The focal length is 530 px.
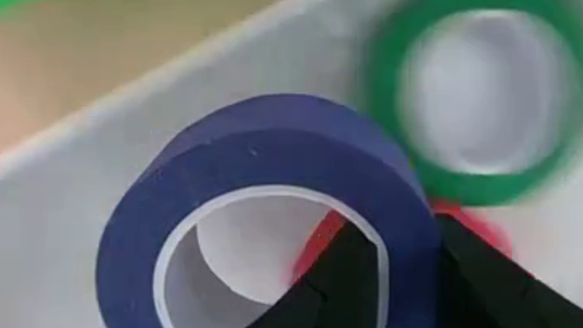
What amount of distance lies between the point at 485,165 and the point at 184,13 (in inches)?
3.80

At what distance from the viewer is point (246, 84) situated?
0.501 ft

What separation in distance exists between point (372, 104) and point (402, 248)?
0.066m

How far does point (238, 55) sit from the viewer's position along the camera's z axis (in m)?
0.151

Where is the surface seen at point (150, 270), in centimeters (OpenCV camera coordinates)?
(-2.5, 1.9, 9.8)

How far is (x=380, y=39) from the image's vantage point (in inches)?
5.93

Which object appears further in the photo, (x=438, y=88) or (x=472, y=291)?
(x=438, y=88)

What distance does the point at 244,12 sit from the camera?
14.9cm

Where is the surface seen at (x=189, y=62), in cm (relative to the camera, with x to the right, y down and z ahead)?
(-2.8, -2.9, 15.1)

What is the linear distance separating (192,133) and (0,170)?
0.081 meters

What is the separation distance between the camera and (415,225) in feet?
0.298

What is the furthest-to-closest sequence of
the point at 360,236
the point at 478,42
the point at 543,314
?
the point at 478,42 > the point at 360,236 > the point at 543,314

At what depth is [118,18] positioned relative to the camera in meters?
0.148

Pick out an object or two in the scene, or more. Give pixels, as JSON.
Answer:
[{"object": "blue-purple tape roll", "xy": [264, 239]}]

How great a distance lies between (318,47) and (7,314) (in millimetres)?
120

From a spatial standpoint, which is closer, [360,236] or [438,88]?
[360,236]

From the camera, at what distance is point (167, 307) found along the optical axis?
0.101m

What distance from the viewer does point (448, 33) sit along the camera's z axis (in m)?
0.144
